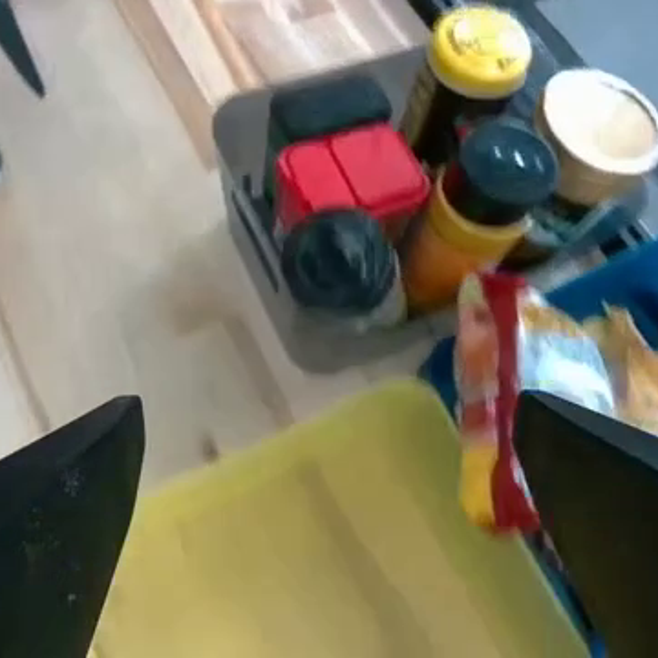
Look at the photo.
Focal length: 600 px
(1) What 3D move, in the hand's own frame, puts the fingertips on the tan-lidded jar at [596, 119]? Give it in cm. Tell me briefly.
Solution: Approximately 13.0 cm right, 5.0 cm up and 19.2 cm forward.
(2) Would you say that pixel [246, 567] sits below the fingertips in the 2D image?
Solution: Yes.
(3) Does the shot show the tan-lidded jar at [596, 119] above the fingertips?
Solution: Yes.
